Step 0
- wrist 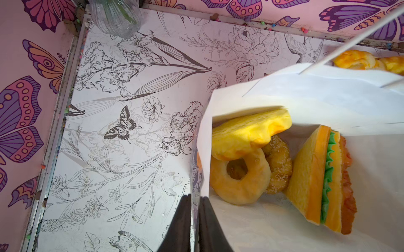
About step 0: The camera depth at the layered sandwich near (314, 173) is 19 centimetres.
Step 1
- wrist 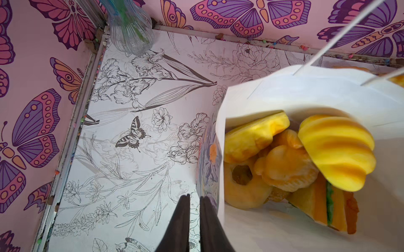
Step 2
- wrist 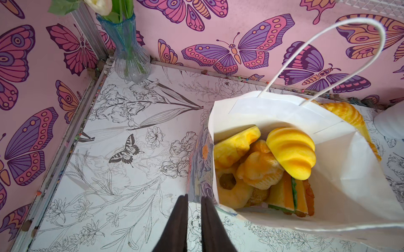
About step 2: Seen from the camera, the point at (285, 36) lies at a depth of 40 centimetres.
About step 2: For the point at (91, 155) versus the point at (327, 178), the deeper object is the point at (91, 155).
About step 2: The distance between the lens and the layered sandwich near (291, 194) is 22 centimetres.
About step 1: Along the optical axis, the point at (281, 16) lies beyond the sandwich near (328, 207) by 19 centimetres.
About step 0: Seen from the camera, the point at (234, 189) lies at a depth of 20 centimetres.
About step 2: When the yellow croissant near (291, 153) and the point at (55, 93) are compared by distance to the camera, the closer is the yellow croissant near (291, 153).
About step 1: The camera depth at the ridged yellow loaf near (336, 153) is 16 centimetres.
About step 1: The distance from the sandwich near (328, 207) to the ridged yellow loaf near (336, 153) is 7 centimetres.
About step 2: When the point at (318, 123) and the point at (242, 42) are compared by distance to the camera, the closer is the point at (318, 123).
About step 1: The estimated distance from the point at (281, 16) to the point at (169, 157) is 44 centimetres.
